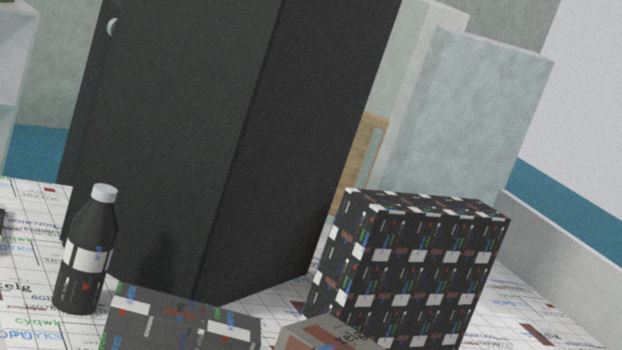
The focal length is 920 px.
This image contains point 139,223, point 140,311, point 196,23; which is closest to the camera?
point 140,311

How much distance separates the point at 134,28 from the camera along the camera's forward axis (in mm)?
1237

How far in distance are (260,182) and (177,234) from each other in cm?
13.3

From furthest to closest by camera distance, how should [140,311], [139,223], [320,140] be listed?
[320,140] > [139,223] > [140,311]

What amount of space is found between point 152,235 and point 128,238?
0.142 feet

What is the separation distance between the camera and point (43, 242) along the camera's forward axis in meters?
1.328

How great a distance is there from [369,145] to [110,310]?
1535 millimetres

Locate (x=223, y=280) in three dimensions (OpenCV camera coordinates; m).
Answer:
(-0.122, 0.149, 1.291)

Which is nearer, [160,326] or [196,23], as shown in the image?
[160,326]

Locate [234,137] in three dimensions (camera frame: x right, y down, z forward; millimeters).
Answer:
(-98, -48, 1174)

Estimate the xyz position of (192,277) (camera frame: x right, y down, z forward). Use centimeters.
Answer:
(-15.8, 13.7, 122.7)

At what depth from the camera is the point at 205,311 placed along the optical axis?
3.718 feet

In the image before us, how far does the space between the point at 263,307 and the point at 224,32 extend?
0.424m

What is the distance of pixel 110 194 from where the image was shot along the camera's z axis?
3.707 feet

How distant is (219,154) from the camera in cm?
118.8

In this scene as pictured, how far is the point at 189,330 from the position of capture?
1.087m

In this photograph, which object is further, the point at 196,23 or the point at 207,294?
the point at 207,294

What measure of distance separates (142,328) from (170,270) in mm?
170

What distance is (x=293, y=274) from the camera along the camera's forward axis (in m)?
1.488

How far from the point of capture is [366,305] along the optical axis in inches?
36.66

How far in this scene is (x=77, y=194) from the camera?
4.309ft

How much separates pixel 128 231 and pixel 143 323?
223mm
